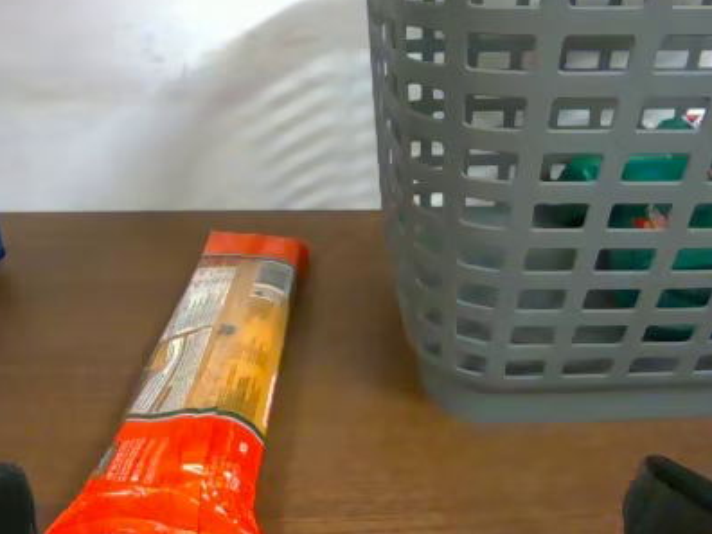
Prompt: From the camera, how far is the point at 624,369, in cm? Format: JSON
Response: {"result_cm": 31.2}

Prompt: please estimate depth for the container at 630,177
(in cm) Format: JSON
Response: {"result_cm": 24.9}

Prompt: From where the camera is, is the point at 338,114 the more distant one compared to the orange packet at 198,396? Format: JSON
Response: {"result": true}

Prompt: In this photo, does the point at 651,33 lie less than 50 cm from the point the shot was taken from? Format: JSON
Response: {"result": true}

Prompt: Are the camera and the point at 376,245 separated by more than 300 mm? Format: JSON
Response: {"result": true}

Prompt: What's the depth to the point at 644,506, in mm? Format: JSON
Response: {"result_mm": 91}

